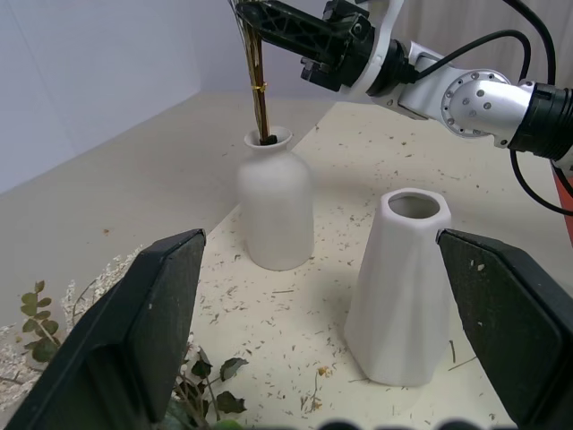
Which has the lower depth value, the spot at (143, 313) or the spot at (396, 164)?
The spot at (143, 313)
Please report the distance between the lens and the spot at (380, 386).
266 millimetres
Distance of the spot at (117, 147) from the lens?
703 millimetres
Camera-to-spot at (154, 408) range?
68 millimetres
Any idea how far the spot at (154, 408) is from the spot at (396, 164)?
530 millimetres
